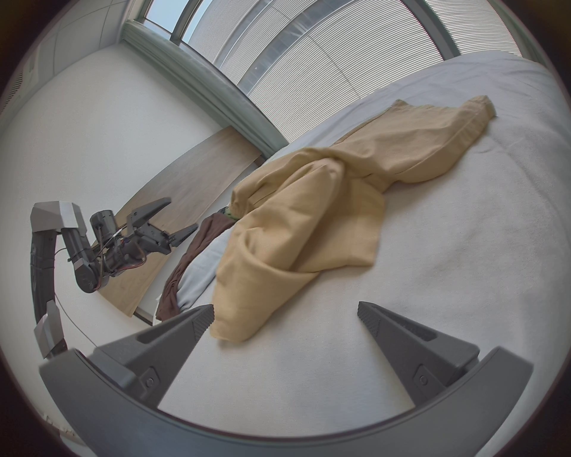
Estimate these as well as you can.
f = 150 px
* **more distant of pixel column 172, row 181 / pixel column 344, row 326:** pixel column 172, row 181
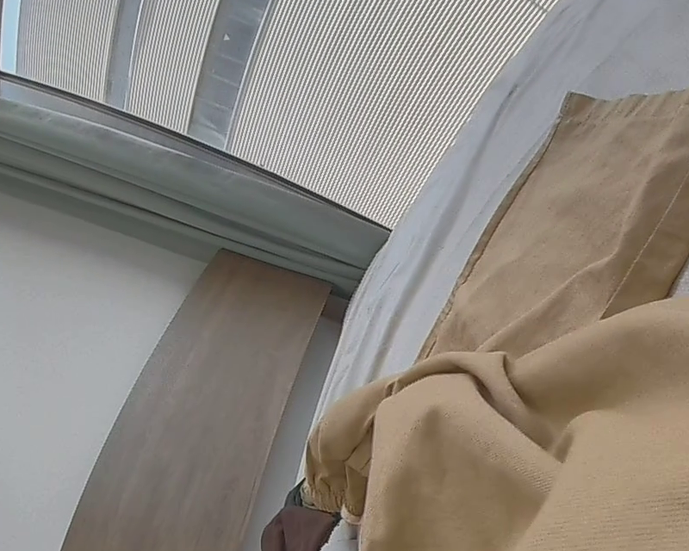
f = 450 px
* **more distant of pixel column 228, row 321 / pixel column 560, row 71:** pixel column 228, row 321
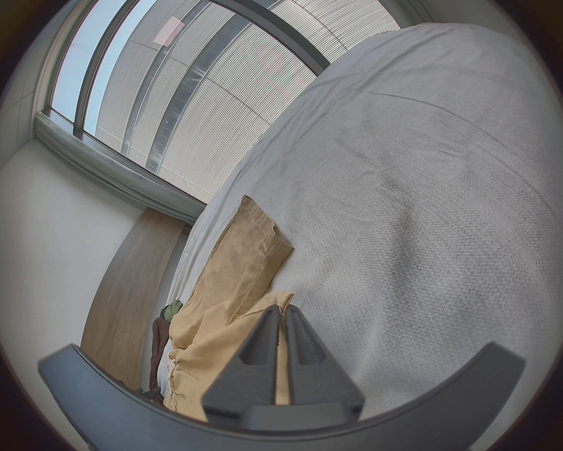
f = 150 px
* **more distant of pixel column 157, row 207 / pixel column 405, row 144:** pixel column 157, row 207
